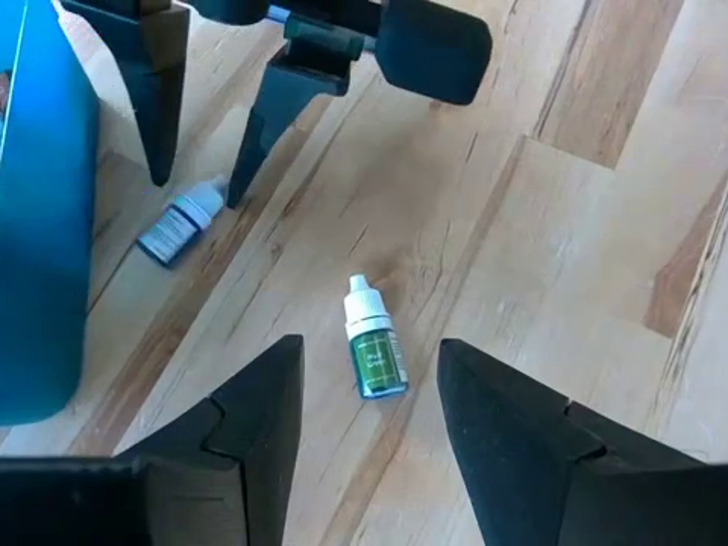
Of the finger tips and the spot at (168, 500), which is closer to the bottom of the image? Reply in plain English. The spot at (168, 500) is closer to the bottom edge than the finger tips.
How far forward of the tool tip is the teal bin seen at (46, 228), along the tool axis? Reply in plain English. Only counting the approach direction, the teal bin is forward of the fingertip plane by 81 millimeters.
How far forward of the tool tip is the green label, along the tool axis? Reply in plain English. Only counting the approach direction, the green label is forward of the fingertip plane by 68 millimeters.
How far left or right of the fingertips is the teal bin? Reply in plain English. Relative to the jaws, the side-to-side position of the teal bin is 119 millimeters left.
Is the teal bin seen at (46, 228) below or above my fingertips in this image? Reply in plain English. The teal bin seen at (46, 228) appears above the fingertips in the image.
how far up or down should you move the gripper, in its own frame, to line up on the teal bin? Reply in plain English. To bring the jaws onto the teal bin vertically in the wrist view, the gripper should travel 10 millimeters up.
